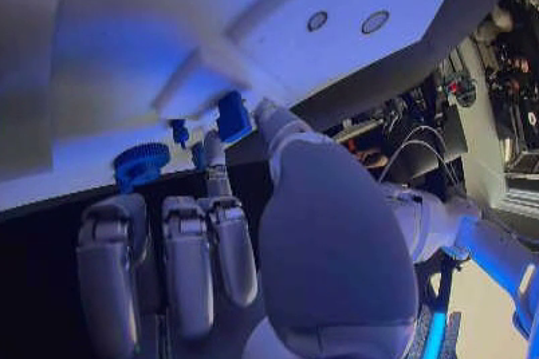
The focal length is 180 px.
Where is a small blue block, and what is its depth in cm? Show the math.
Location: (232, 115)
Edges: (217, 121), (247, 112)
Size in pixels = sqrt((247 - 217)^2 + (121 - 112)^2) = 31 px
Real size: about 2.3 cm
Distance from the camera = focal length * real size / size in pixels = 180 * 2.3 / 31 = 13.4 cm
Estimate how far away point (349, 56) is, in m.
0.136
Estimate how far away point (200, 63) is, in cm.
8.8
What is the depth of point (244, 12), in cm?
7.3
